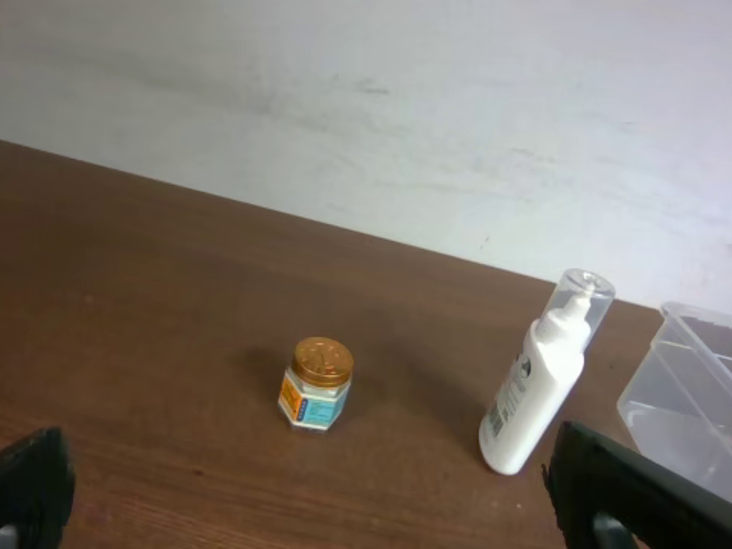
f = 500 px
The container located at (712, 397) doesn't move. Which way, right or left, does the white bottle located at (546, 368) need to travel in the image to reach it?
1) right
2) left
1
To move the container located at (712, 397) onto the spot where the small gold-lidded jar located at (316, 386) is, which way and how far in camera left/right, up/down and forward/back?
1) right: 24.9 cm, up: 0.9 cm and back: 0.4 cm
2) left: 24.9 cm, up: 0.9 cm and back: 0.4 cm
2
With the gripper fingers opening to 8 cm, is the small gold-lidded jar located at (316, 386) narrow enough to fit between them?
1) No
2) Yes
2
